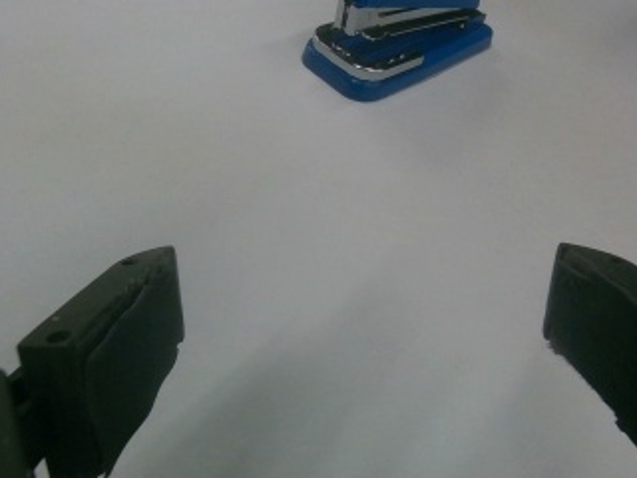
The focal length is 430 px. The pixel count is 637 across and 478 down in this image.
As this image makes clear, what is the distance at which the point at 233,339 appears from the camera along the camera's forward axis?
5.66 inches

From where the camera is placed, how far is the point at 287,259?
0.166 metres

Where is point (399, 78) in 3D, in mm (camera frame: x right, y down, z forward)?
(45, -89, 240)

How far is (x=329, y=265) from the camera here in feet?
0.549

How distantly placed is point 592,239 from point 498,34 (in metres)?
0.188

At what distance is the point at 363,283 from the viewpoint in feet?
0.538

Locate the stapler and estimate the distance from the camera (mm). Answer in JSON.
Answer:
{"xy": [399, 40], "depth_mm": 249}

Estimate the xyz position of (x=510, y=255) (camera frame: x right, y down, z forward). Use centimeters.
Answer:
(8.2, 0.7, 18.3)

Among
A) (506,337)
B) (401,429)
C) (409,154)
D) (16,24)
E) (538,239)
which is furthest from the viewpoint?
(16,24)

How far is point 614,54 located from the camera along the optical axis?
1.041 feet

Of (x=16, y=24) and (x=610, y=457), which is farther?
(x=16, y=24)

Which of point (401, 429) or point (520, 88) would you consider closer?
point (401, 429)

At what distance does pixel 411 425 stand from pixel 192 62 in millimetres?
213

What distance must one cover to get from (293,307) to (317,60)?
15.2cm

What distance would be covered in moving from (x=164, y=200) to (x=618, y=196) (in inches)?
8.58

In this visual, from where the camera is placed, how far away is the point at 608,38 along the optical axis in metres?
0.333

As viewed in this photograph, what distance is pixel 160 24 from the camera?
0.851 feet

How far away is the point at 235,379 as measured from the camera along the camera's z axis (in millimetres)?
136
